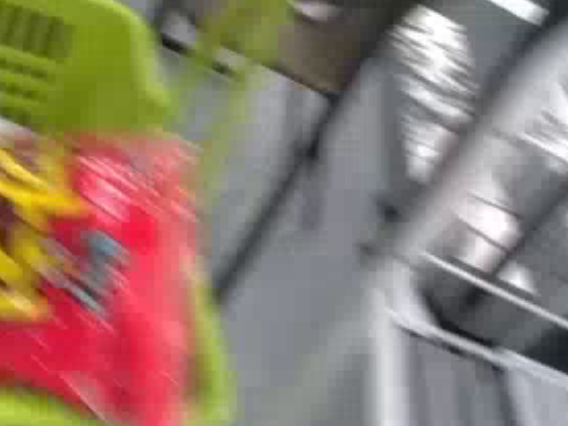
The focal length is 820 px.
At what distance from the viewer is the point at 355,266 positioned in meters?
2.189

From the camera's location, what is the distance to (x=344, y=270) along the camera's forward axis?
7.083 ft

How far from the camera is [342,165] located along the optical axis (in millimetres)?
2608

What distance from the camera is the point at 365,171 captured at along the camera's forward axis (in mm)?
2628

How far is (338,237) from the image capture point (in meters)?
2.267

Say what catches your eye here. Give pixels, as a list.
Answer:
- red bag (7, 258)
